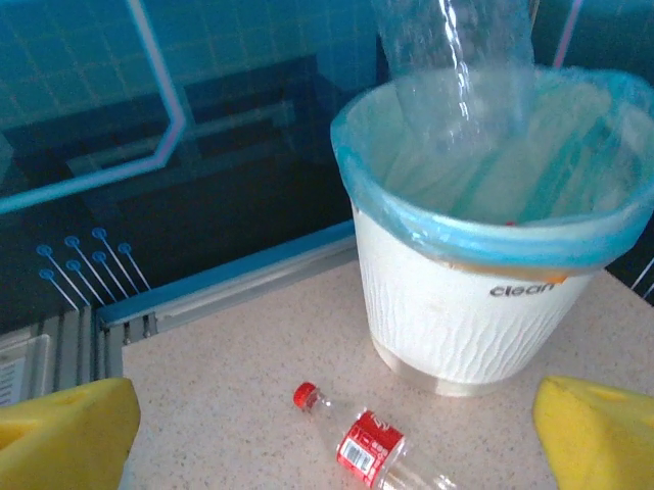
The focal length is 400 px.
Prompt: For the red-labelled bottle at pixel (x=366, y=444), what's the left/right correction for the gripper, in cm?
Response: Should be 4cm right.

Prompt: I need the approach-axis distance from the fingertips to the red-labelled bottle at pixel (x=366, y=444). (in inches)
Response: Something like 8in.

